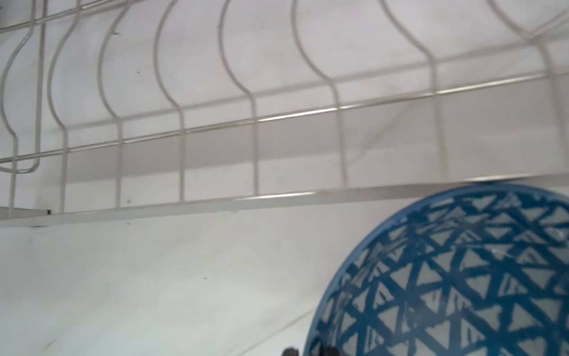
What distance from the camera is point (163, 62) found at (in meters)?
0.202

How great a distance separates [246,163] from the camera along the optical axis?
180 millimetres

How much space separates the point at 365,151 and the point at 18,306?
0.869 ft

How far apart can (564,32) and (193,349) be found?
9.44 inches

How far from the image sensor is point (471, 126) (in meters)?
0.137

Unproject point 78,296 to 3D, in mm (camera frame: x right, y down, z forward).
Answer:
(-138, 75, 213)

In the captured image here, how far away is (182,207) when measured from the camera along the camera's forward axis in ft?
0.633

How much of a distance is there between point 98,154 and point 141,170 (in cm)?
3.9

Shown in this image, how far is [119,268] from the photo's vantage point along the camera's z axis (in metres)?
0.204

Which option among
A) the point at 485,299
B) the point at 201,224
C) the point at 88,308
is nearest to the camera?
the point at 485,299

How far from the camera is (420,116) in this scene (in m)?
0.145

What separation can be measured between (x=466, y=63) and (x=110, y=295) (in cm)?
24.2

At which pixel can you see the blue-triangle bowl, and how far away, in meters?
(517, 335), 0.104 meters

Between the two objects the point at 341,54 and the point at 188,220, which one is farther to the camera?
the point at 188,220

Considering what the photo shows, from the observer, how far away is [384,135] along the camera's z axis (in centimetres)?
15.1

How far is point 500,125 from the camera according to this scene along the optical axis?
0.133 meters

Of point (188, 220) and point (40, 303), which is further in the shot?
point (40, 303)

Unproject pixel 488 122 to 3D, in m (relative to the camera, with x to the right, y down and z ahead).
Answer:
(0.094, -0.024, 0.135)
